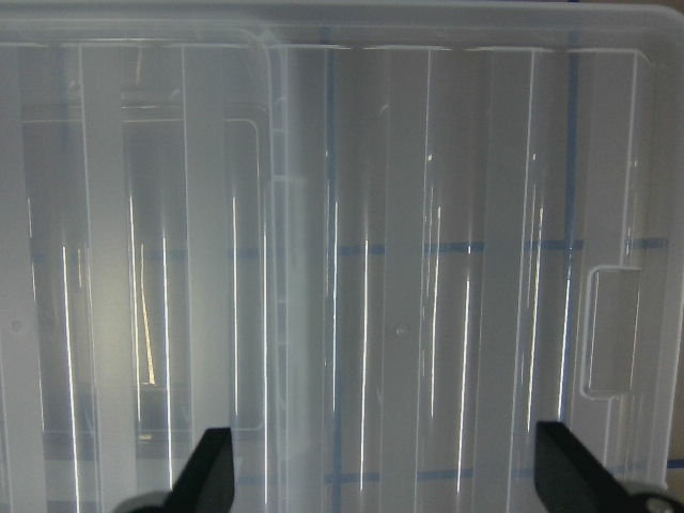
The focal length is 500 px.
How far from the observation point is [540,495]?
0.143m

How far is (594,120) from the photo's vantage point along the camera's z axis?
0.483 metres

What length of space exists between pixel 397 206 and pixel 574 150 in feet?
0.597

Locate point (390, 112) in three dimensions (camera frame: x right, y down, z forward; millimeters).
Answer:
(44, -137, 475)

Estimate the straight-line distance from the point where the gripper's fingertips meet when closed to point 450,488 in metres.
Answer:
0.418

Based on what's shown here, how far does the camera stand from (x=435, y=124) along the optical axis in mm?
478

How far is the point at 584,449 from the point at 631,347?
1.496 ft

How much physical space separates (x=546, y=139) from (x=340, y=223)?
21.7 centimetres

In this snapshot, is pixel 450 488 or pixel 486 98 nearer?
pixel 486 98

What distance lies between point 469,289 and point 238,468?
0.298m

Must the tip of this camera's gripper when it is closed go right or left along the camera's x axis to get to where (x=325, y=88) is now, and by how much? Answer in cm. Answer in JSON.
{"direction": "left", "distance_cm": 2.9}

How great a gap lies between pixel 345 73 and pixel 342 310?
22.8 cm

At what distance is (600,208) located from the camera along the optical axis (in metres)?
0.493

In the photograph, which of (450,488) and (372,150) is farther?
(450,488)

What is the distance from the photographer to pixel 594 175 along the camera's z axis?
48.9 centimetres

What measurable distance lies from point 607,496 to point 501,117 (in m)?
0.425

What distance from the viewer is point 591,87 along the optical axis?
1.570ft

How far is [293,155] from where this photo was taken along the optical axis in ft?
1.561

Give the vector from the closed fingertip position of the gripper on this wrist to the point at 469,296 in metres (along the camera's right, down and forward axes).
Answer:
(0.114, -0.017, 0.339)

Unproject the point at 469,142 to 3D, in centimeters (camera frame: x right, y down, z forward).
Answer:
(12.1, -11.0, 48.1)

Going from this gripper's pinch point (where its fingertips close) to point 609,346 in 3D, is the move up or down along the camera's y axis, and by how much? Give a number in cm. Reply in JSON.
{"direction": "down", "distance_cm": 3.5}

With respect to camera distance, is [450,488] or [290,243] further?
[450,488]

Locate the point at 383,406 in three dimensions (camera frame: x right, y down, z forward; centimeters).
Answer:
(4.0, 15.3, 50.8)

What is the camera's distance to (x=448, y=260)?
0.493m

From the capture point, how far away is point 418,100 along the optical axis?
18.68 inches
